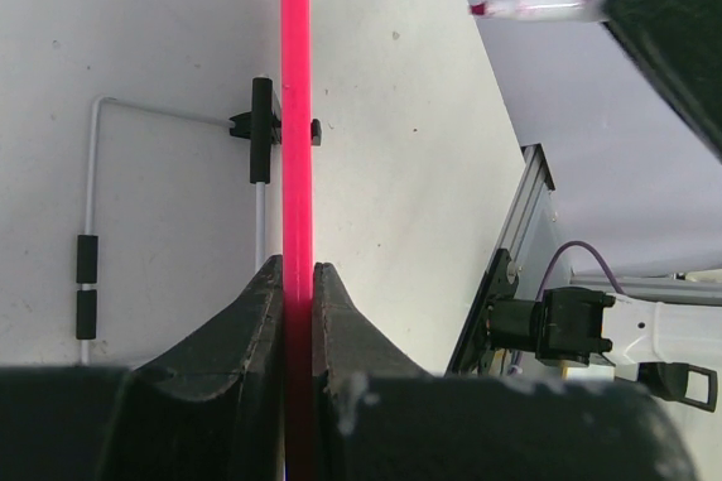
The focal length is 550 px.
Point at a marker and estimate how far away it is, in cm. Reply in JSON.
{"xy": [572, 5], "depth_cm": 15.0}
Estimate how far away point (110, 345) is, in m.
0.308
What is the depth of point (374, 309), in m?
0.507
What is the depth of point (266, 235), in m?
0.403
